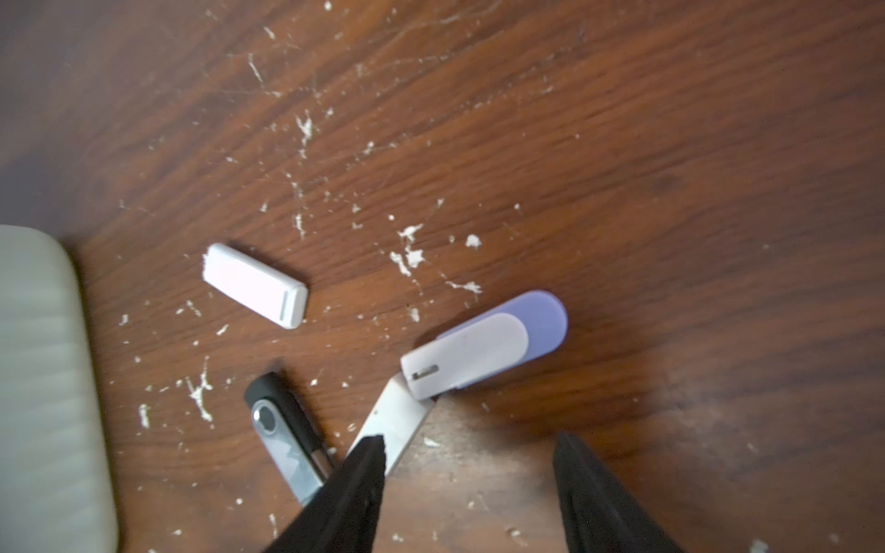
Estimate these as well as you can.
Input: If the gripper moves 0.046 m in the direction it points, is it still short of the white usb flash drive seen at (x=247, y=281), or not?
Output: yep
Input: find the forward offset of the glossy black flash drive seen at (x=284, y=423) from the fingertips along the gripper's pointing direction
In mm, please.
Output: 33
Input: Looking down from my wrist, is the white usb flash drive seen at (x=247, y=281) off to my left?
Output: yep
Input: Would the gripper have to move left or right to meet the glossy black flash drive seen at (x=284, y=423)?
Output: left
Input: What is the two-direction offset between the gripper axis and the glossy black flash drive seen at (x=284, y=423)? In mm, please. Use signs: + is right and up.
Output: (-79, -26)
